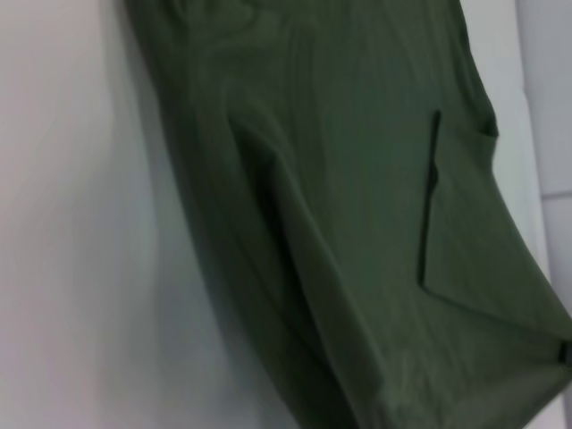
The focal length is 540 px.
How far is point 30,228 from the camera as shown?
182 millimetres

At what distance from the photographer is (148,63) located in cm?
23.2

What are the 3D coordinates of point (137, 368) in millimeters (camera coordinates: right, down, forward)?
(-54, 57, 207)

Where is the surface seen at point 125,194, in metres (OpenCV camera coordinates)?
(-0.061, -0.009, 0.214)

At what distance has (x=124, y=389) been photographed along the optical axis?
0.202 metres

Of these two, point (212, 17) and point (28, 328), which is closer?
point (28, 328)

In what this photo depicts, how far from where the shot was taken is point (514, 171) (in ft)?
2.485

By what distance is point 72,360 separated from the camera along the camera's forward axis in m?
0.187

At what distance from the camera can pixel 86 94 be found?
20.7 cm

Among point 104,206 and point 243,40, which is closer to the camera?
point 104,206

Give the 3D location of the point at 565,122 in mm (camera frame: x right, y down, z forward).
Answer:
(447, -148, 862)

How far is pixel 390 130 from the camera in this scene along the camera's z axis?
1.433 feet

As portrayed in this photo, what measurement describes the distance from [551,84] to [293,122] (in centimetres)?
71.4

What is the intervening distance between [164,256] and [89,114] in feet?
0.207

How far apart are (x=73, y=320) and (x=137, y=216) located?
0.048 m

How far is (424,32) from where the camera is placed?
1.721 ft

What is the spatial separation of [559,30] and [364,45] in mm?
618

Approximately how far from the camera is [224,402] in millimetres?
241

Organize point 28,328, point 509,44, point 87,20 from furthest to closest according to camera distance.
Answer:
1. point 509,44
2. point 87,20
3. point 28,328

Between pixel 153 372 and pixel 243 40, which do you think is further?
pixel 243 40

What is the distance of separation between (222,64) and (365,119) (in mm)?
164

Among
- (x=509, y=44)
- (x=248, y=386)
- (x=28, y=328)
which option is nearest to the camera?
(x=28, y=328)

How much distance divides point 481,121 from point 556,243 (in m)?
0.350
